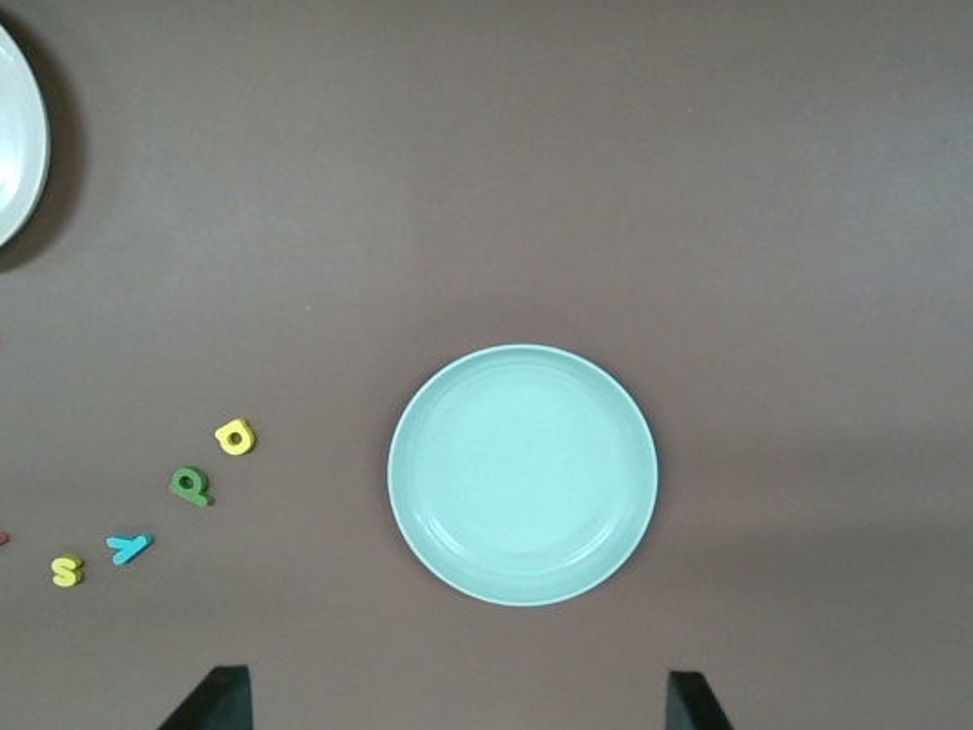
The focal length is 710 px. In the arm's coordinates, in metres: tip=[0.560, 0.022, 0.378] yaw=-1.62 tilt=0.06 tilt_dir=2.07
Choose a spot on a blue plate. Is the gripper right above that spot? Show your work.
Blue plate: at (521, 473)
Where the gripper would land: (516, 436)
Offset right in the image ~ 0.003 m
Offset up in the image ~ -0.029 m
Image right, in the arm's axes = (cos(yaw), sin(yaw)) = (cos(-1.62), sin(-1.62)) = (-0.049, -0.999)
Image up, in the arm's axes = (-sin(yaw), cos(yaw)) = (0.999, -0.049)
Move = offset right * image right + offset up * image up = 0.003 * (-0.049, -0.999) + (-0.029) * (0.999, -0.049) = (-0.029, -0.002) m
Target = tip + move = (0.560, 0.022) + (-0.029, -0.002) = (0.531, 0.020) m
Length of the move = sqrt((-0.029)**2 + (-0.002)**2) = 0.029 m
Lined up (within 0.02 m)? 0.029 >= 0.02, so no
